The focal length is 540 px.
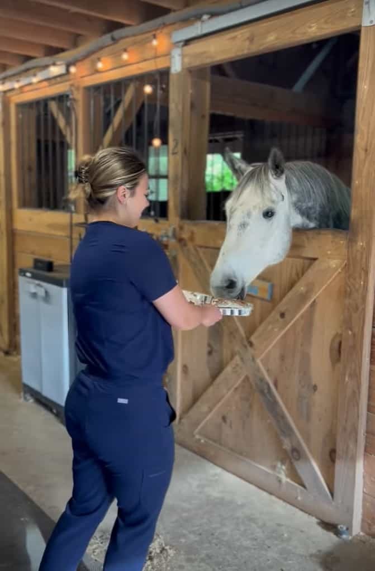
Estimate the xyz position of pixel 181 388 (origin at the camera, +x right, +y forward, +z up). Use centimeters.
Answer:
(-3, 319, -61)

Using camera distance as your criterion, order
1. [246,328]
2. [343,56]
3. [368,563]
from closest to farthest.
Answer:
[368,563]
[246,328]
[343,56]

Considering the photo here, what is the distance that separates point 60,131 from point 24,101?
1.24ft

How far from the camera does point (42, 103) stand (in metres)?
4.45

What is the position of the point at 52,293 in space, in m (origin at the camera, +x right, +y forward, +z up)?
(-0.84, 3.34, -0.05)

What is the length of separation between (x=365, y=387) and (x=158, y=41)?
2.20 m

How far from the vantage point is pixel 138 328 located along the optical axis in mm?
1440

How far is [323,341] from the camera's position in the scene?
236 centimetres

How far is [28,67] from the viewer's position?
4098 millimetres

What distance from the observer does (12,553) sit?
200 centimetres

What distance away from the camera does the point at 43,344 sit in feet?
11.5

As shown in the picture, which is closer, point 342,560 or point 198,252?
point 342,560

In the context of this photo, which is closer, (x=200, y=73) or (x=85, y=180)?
(x=85, y=180)

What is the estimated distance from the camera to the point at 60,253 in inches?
164

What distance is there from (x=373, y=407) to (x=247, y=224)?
0.91m

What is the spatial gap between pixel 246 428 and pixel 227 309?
1.32 m

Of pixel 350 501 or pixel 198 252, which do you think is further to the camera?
pixel 198 252

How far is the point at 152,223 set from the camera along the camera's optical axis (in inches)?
129

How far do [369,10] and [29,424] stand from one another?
2.89 m

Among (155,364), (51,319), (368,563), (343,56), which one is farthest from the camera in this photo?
(343,56)

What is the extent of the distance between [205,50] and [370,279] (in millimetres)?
1483

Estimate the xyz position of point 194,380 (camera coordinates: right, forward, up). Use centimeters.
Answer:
(4, 310, -55)

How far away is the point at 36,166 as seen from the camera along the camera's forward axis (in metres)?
4.74
